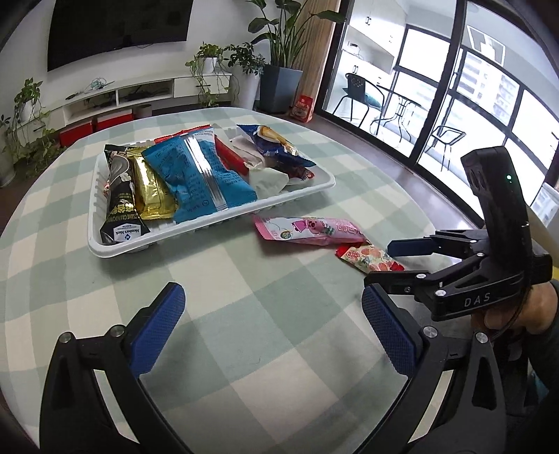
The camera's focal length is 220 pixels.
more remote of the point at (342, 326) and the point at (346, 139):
point at (346, 139)
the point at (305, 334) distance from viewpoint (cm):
15.6
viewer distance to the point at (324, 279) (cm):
19.8
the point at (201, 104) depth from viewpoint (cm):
187.8
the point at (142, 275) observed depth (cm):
16.4
